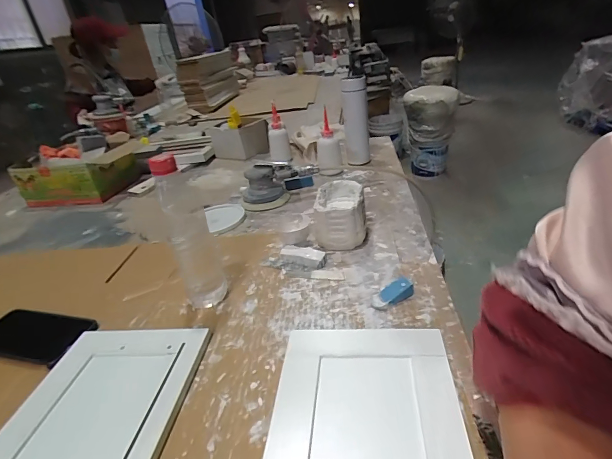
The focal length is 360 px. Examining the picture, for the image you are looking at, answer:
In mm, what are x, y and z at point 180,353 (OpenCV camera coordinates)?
(-153, 151, 445)

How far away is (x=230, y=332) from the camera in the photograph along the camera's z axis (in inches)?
18.74

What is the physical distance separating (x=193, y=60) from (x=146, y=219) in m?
1.503

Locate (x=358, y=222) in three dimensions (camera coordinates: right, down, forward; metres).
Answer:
(0.085, -0.011, 0.570)

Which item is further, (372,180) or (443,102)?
(443,102)

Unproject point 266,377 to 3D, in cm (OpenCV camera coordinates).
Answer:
(-4.4, 16.8, 41.1)

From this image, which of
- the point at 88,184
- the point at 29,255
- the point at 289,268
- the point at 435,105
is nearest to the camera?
the point at 289,268

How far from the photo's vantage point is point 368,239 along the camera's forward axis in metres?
0.621

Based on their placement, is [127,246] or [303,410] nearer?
[303,410]

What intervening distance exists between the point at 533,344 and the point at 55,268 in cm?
74.7

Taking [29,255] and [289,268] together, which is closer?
[289,268]

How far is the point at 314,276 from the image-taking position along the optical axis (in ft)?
1.818

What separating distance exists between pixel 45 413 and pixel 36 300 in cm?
24.0

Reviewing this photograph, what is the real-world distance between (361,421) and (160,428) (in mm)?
209

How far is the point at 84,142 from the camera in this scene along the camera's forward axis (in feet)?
3.571

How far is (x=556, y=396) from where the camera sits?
0.187 m

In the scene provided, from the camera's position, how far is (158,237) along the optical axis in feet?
2.457

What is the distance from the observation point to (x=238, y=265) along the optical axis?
24.16 inches

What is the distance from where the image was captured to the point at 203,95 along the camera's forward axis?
6.941ft

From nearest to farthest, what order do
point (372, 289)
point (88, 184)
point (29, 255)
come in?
point (372, 289) < point (29, 255) < point (88, 184)

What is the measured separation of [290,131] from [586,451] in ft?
5.545

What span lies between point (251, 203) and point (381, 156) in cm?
41.5

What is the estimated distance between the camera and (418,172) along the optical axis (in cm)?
269.0
